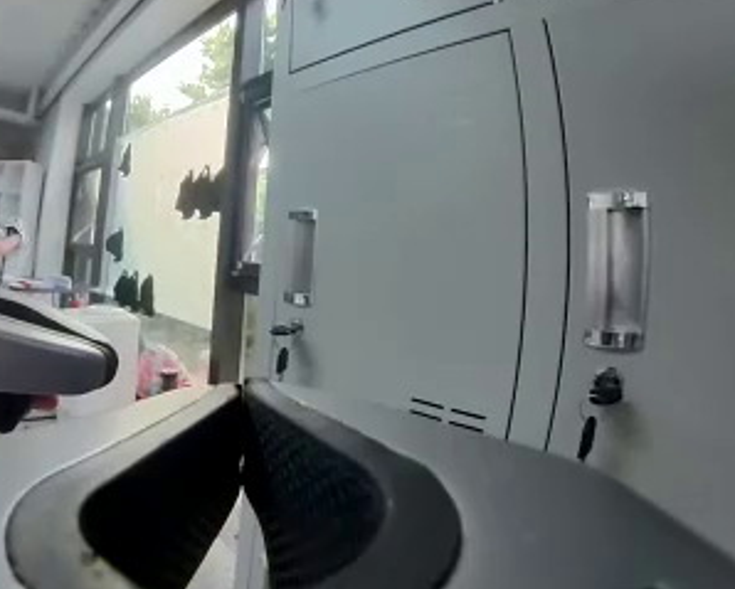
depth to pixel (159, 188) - 1904 millimeters
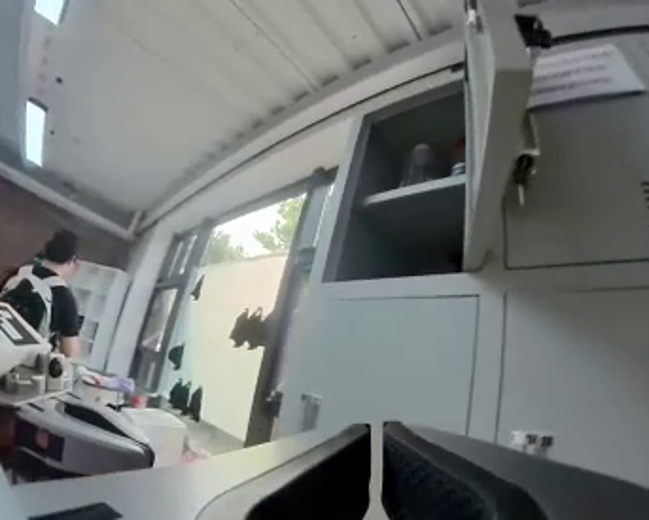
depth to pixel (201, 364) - 2103 millimeters
